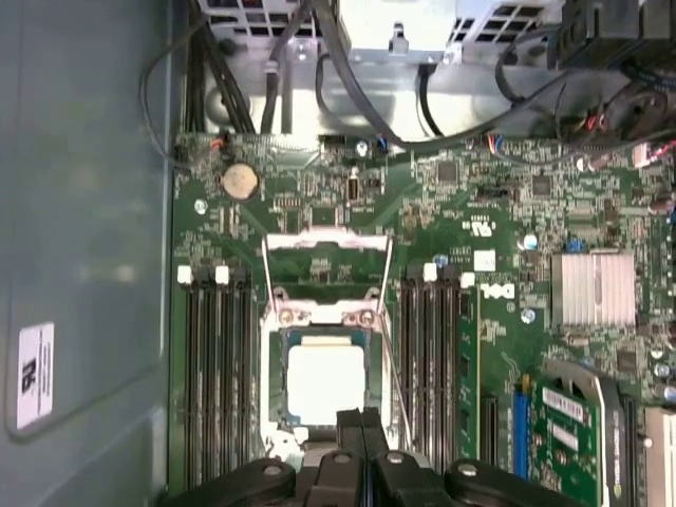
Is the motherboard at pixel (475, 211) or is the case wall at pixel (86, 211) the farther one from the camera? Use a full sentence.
Of the motherboard at pixel (475, 211) and the case wall at pixel (86, 211), the camera is farther from the motherboard.

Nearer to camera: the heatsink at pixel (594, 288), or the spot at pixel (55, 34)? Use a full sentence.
When the heatsink at pixel (594, 288) and the spot at pixel (55, 34) are compared by distance to the camera, the closer is the spot at pixel (55, 34).

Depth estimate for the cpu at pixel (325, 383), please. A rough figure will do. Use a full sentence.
From the lens, the cpu at pixel (325, 383) is about 9 inches away.

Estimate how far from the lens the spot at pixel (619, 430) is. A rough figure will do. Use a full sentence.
From the viewpoint of this photo, the spot at pixel (619, 430) is 7 inches away.

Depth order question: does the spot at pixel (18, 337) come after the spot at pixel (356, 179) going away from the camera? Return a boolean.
False

